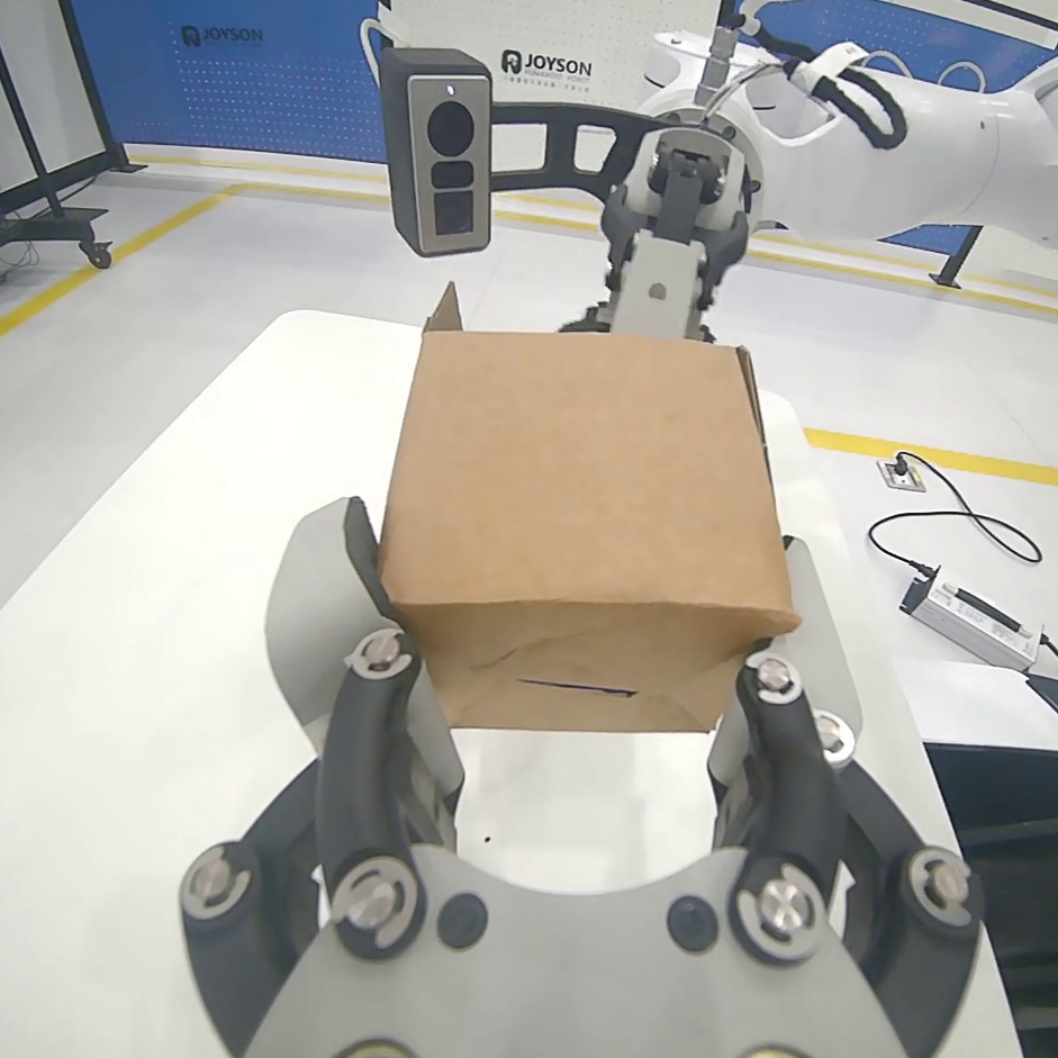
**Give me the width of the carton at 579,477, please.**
3.0 inches

